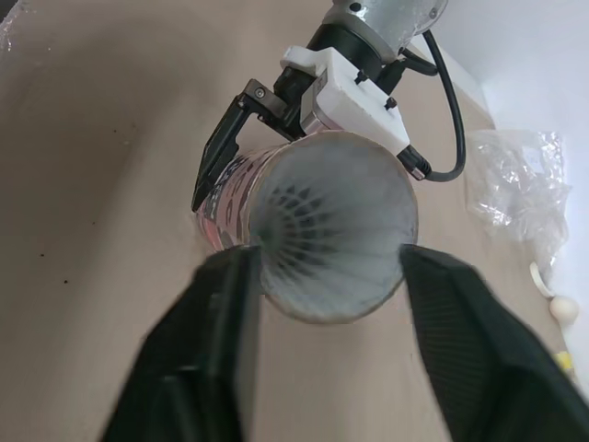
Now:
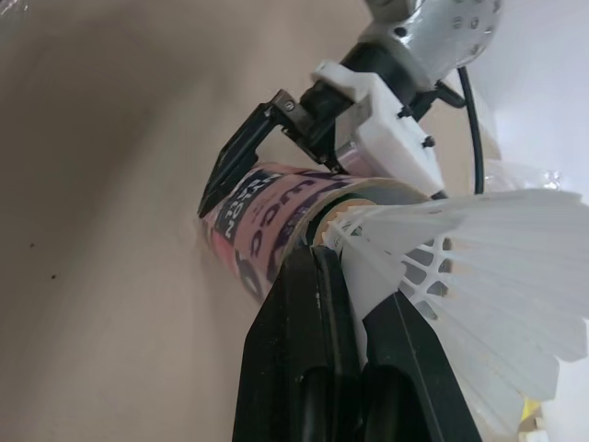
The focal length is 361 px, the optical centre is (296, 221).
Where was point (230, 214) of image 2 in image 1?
[213, 197]
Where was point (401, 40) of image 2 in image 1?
[357, 14]
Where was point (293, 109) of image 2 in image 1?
[264, 95]
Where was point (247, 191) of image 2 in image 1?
[226, 174]
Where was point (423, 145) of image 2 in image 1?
[386, 107]
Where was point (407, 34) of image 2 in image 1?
[361, 8]
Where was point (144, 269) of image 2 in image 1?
[147, 266]
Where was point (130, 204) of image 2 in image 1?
[127, 209]
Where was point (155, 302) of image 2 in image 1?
[162, 296]
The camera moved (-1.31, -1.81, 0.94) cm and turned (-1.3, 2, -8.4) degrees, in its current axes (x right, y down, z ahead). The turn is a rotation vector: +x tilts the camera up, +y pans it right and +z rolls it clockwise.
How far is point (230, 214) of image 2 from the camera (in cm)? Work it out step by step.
Match in image 1: (213, 197)
Lens distortion: small
Without the rotation = (213, 197) rotated by (1.3, -2, 8.4) degrees = (205, 176)
Parallax in y = 176 - 214 = -38 px
Pixels from centre = 176 - 221 = -45 px
Depth = (focal length × move down - pixels from centre × move ahead) / parallax = (361 × (-1.81) - (-45) × 0.94) / (-38) = (-653.41 - (-42.3)) / (-38) = -611.11 / (-38) = 16.1 cm
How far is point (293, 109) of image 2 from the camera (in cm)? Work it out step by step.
Match in image 1: (264, 95)
Lens distortion: small
Without the rotation = (264, 95) rotated by (1.3, -2, 8.4) degrees = (271, 81)
Parallax in y = 81 - 109 = -28 px
Pixels from centre = 81 - 221 = -140 px
Depth = (focal length × move down - pixels from centre × move ahead) / parallax = (361 × (-1.81) - (-140) × 0.94) / (-28) = (-653.41 - (-131.6)) / (-28) = -521.81 / (-28) = 18.6 cm
